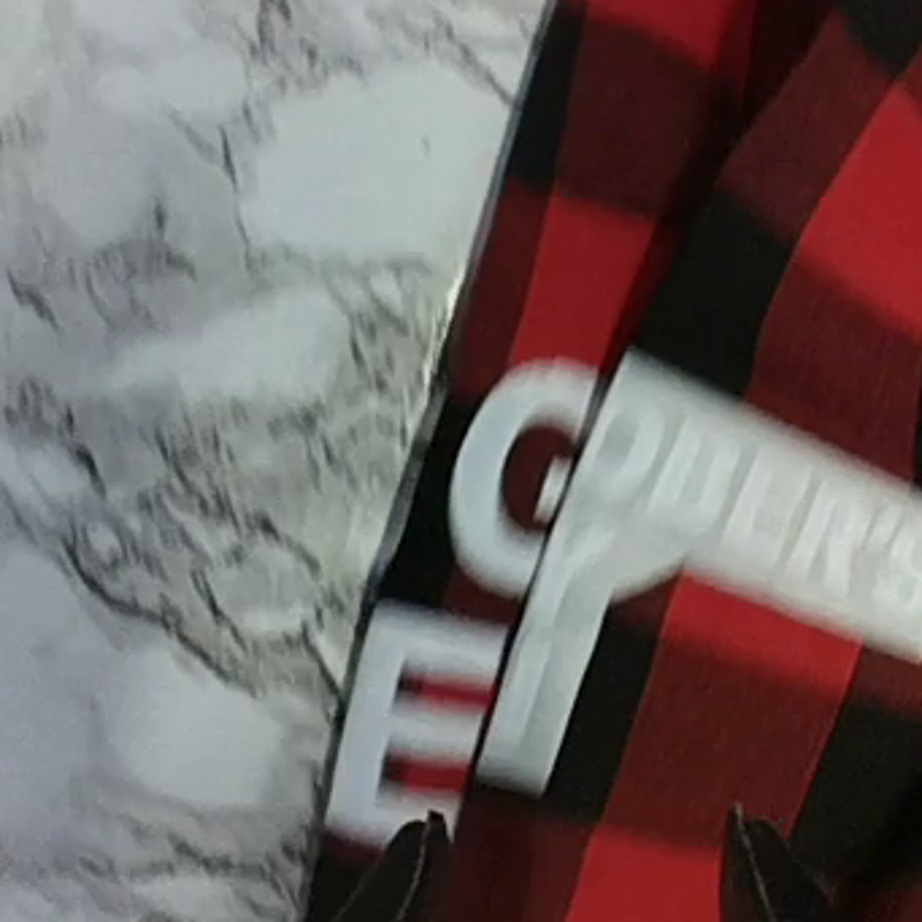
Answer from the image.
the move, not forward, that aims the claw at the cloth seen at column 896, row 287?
Right: 6.0 cm / up: 3.5 cm.
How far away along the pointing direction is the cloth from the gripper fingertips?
9.9 cm.
